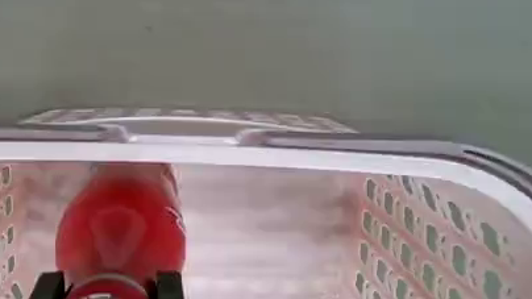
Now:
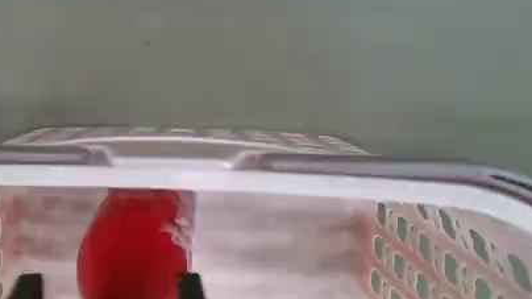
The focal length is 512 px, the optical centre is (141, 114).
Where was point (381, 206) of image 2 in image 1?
[370, 182]
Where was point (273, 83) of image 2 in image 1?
[270, 67]
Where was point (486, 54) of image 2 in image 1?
[471, 40]
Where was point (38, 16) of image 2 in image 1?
[47, 2]
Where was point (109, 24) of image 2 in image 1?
[115, 10]
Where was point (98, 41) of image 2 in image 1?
[104, 26]
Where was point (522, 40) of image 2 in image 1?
[505, 26]
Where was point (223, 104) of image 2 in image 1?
[223, 87]
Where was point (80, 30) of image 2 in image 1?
[88, 16]
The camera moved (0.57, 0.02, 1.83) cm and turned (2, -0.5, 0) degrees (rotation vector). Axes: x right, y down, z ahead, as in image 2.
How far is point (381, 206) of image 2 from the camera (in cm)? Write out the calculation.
In image 1: (370, 182)
Lens distortion: small
Without the rotation = (370, 182) rotated by (-2, 0.5, 0) degrees = (377, 201)
Disparity in y = 201 − 206 = -5 px, too small to triangulate
Depth by eye ≈ 30.8 cm
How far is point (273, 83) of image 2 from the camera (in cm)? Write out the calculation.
In image 1: (270, 67)
Lens distortion: small
Without the rotation = (270, 67) rotated by (-2, 0.5, 0) degrees = (274, 85)
Disparity in y = 85 − 83 = 2 px, too small to triangulate
Depth by eye ≈ 32.1 cm
